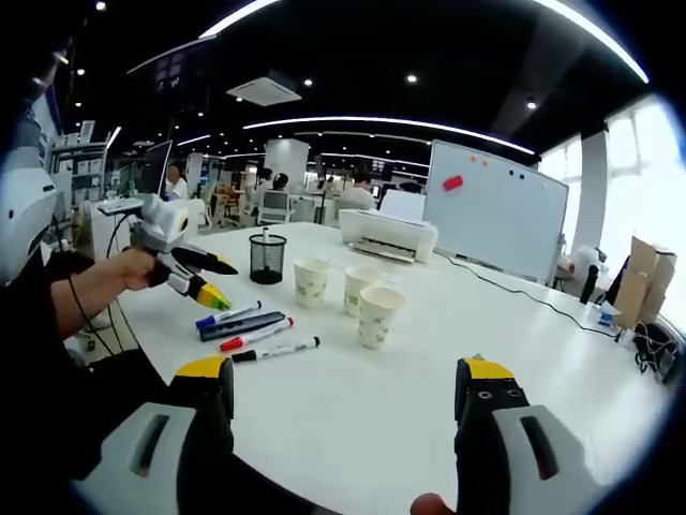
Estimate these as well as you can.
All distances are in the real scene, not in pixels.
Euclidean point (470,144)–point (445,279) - 464.0 centimeters
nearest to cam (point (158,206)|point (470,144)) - point (158,206)
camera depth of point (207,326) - 29.3 centimeters
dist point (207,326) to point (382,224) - 76.4 centimeters
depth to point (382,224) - 91.3 centimeters
